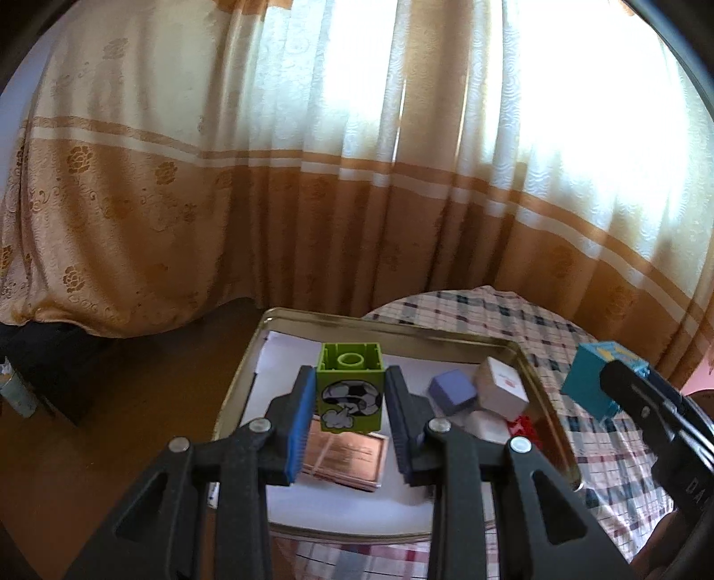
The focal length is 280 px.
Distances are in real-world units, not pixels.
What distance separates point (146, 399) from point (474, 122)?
133.3 centimetres

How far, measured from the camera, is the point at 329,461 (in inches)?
6.04

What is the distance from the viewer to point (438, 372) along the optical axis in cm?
28.1

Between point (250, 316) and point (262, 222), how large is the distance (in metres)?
0.46

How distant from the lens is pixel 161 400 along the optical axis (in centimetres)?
80.6

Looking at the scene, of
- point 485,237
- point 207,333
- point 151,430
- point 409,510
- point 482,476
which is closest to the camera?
point 482,476

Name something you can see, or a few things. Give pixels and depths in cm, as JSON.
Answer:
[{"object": "green block", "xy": [350, 387], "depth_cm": 12.0}, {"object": "tray", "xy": [527, 366], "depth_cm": 25.0}]

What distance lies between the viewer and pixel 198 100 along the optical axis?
633mm

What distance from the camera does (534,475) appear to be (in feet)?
0.17

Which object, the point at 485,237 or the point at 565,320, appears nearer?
the point at 565,320

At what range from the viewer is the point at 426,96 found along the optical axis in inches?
17.74

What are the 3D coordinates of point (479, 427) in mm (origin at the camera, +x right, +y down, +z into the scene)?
(114, 107, 202)

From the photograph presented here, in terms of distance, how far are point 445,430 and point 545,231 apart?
1.961 ft

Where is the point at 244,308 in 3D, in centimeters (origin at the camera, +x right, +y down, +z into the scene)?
(-51.0, 1.3, 126.8)

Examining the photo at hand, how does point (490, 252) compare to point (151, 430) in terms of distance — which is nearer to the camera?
point (490, 252)

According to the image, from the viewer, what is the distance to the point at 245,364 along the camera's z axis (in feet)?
0.66

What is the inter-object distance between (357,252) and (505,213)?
42.3 cm

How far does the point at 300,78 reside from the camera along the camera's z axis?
646 millimetres
